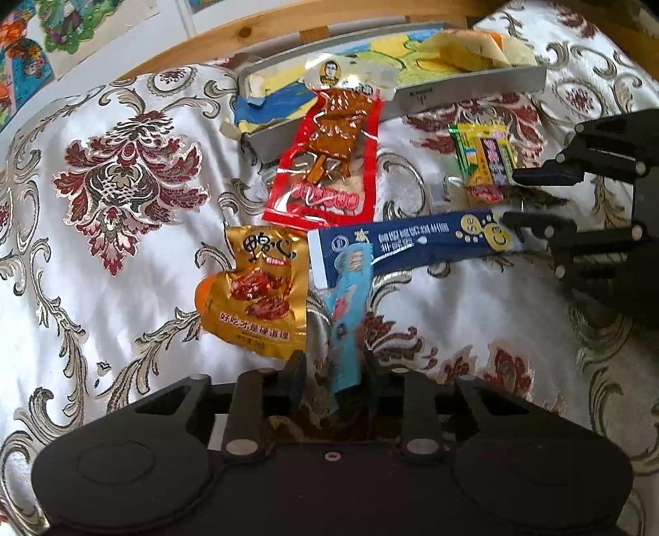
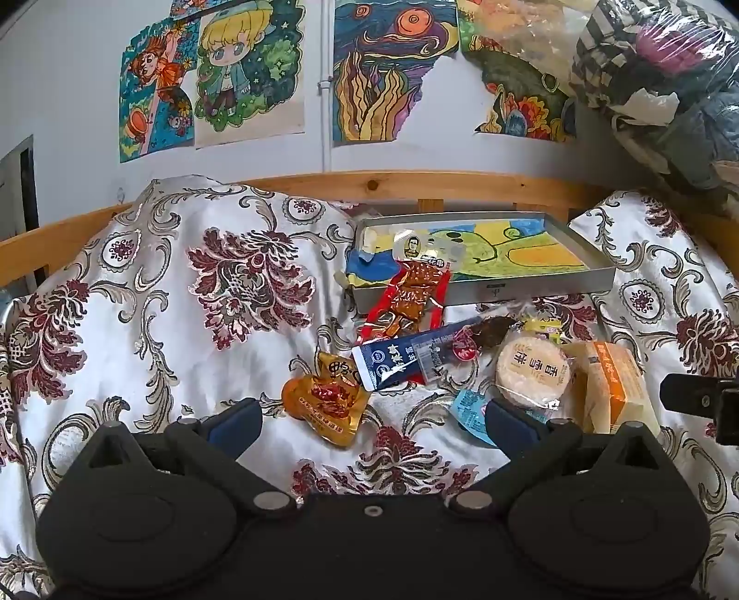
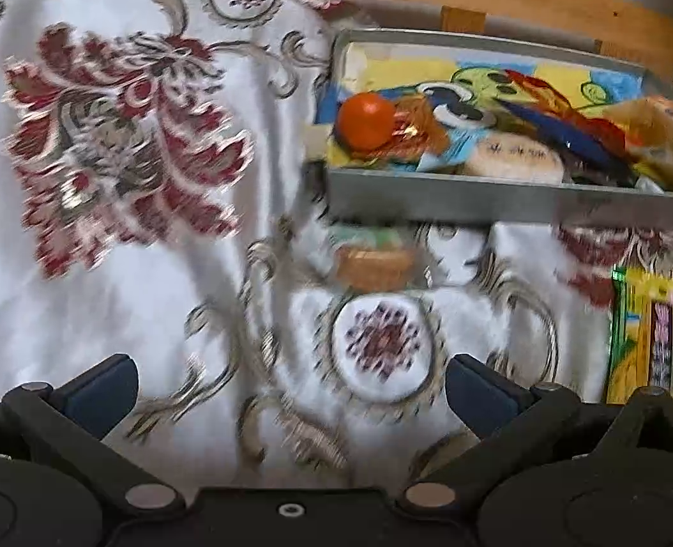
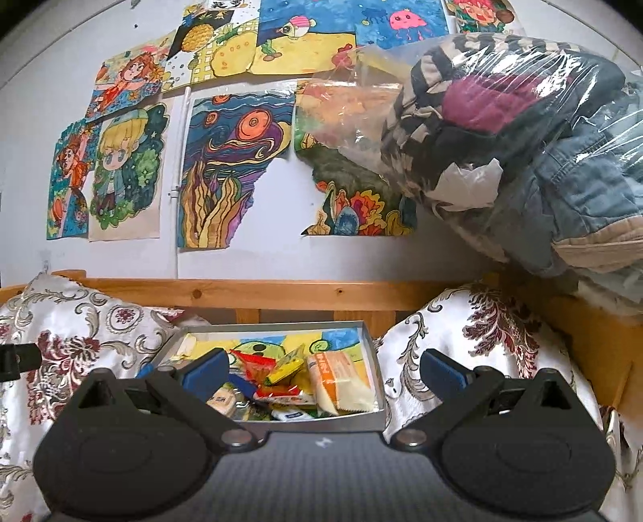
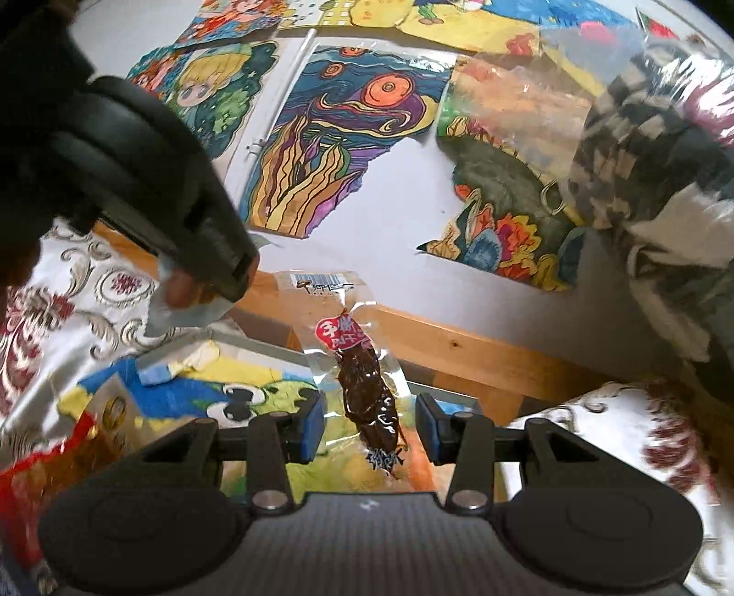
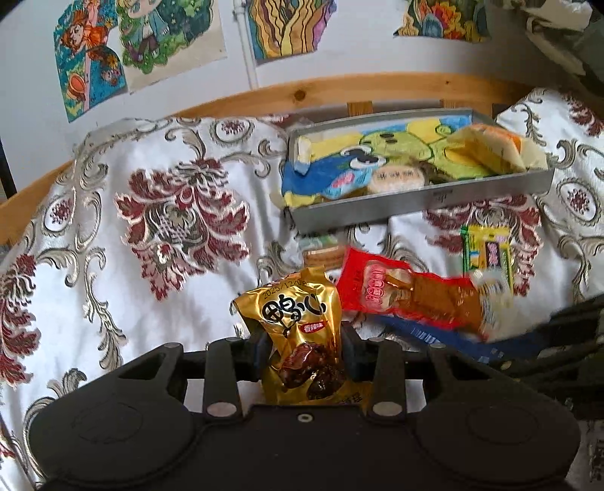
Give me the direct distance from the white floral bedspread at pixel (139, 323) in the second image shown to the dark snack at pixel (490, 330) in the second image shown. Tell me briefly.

I'd say 37.1cm.

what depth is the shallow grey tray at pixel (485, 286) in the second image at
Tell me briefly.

Its depth is about 39.2cm.

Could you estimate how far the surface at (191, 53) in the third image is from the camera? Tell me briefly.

Somewhere near 28.8cm.

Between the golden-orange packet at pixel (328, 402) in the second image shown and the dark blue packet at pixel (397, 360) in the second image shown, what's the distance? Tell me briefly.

About 7.7cm, straight-line.

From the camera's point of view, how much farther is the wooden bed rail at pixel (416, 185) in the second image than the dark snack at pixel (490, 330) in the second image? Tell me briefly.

Just about 27.1cm.

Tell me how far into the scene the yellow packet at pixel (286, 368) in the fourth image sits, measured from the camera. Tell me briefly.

36.5cm, roughly.

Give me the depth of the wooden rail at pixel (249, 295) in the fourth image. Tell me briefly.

Roughly 56.4cm.

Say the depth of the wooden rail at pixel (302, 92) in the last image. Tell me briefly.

Approximately 45.4cm.

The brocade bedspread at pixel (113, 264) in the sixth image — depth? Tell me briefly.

Somewhere near 25.2cm.

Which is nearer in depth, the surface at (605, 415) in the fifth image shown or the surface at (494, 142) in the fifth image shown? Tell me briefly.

The surface at (605, 415) in the fifth image shown is nearer the lens.

